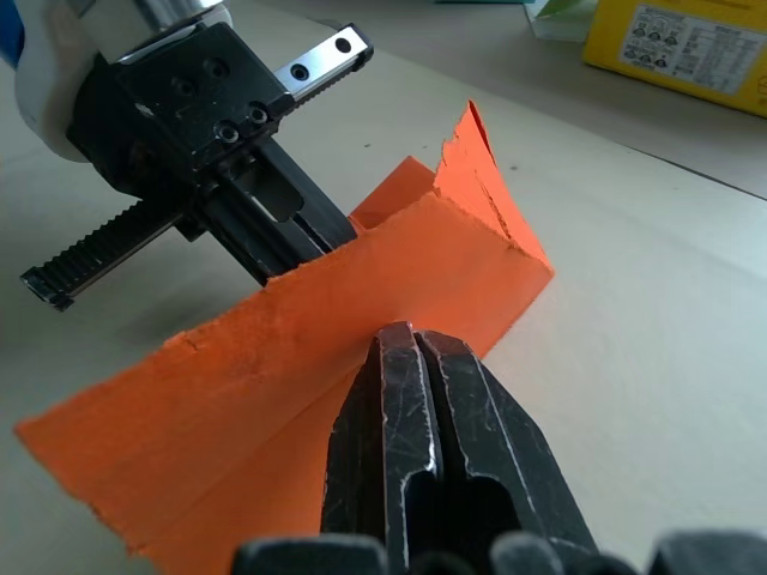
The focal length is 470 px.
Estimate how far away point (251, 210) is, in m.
0.14
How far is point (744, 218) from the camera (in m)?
0.20
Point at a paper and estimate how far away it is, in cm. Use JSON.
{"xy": [195, 452], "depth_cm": 8.6}
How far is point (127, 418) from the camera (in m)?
0.08
